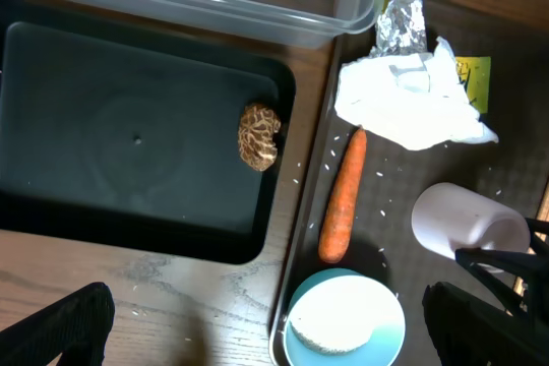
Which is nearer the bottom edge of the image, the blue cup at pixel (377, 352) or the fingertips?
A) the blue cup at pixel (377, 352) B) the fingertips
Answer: A
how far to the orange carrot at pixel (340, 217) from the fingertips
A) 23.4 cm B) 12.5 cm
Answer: A
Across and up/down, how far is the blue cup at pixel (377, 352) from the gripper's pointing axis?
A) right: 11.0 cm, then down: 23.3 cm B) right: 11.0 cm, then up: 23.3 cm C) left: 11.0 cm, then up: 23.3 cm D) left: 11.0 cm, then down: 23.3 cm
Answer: A
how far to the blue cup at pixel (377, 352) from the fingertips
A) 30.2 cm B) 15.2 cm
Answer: A
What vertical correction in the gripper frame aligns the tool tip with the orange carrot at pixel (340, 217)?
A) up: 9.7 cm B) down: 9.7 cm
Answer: B
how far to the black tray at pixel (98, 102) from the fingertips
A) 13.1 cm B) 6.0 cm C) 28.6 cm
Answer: C
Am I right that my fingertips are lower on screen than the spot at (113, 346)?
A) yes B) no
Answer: B
